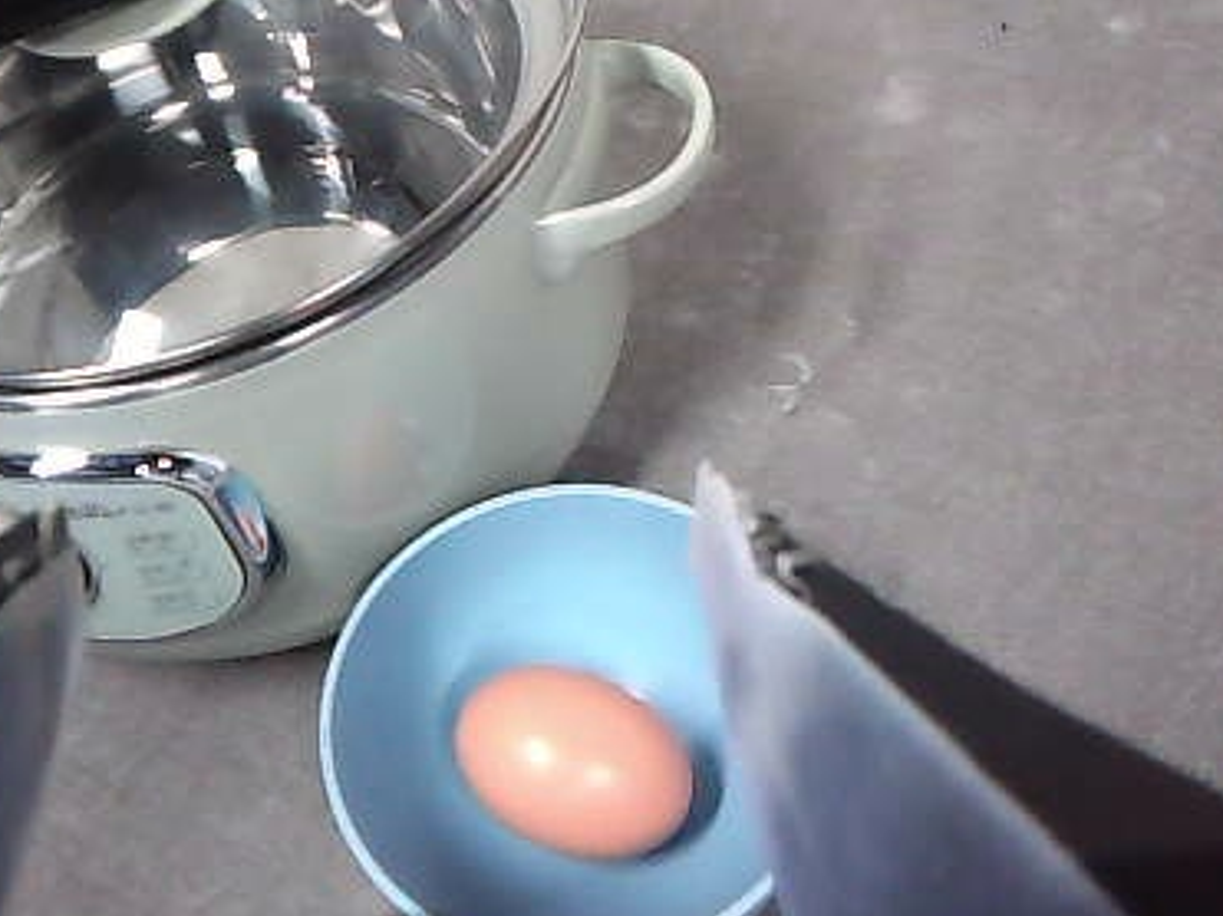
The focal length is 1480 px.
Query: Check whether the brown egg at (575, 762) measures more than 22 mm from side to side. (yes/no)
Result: yes
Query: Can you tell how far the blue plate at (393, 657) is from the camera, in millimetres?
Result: Somewhere near 379 mm.
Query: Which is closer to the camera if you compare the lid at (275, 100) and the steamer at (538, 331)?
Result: The nearer one is the steamer.
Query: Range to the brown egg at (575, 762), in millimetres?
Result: Estimated at 357 mm.
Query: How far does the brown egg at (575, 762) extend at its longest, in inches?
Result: around 2.3 in
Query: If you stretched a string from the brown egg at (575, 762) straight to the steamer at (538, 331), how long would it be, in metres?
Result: Somewhere around 0.107 m.
